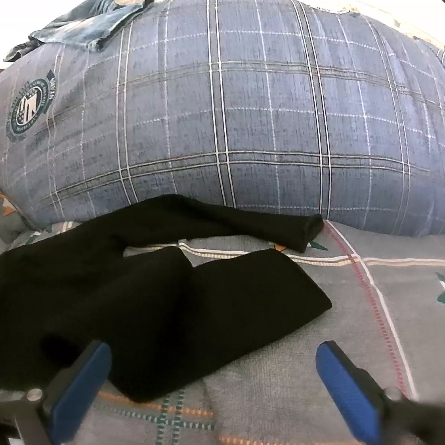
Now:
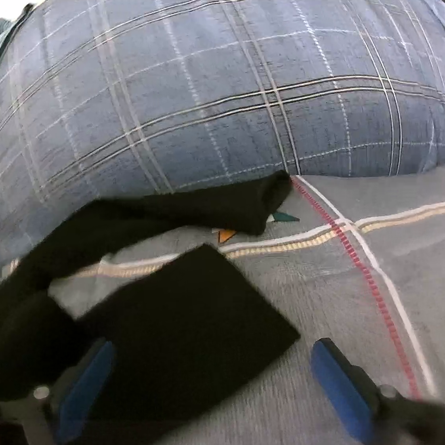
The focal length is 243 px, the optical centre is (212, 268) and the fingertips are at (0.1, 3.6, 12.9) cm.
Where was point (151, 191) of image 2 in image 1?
[219, 202]
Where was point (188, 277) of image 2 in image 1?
[262, 265]
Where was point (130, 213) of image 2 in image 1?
[200, 215]
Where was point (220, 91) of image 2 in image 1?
[292, 145]
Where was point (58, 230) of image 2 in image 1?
[130, 209]
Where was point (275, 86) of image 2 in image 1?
[329, 153]
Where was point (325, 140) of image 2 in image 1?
[352, 200]
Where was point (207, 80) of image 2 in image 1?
[285, 134]
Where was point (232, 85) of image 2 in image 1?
[301, 143]
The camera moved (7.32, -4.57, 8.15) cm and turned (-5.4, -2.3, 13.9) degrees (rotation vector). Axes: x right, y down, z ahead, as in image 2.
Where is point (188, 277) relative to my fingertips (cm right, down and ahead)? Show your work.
In image 1: (262, 265)
Lens distortion: small
Without the rotation = (262, 265) rotated by (5.4, 2.3, -13.9) degrees = (268, 229)
Disparity in x = 268 - 188 = 80 px
Pixels from centre = 268 - 212 = 56 px
Depth = (focal length · move right - pixels from centre · move ahead) / disparity = (243 · 7.32 - 56 · 8.15) / 80 = (1778.76 - 456.4) / 80 = 1322.36 / 80 = 16.5 cm
Right of the camera = (x - centre x) · depth / focal length = (188 - 212) · 16.5 / 243 = -1.6 cm
Down from the camera = (y - centre y) · depth / focal length = (277 - 268) · 16.5 / 243 = 0.6 cm
From the fingertips = (right, down, depth) - fingertips = (-1.6, 0.6, 16.5) - (0.1, 3.6, 12.9) = (-1.7, -3.0, 3.6) cm
Between the fingers? no
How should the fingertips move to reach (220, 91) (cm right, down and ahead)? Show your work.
In image 1: (292, 145)
Lens distortion: too large to triangulate
Depth ≈ 21.6 cm
Right of the camera ≈ 0.9 cm
Down from the camera ≈ -19.6 cm
From the fingertips = (right, down, depth) - fingertips = (0.9, -19.6, 21.6) - (0.1, 3.6, 12.9) = (0.8, -23.2, 8.7) cm
Between the fingers? no
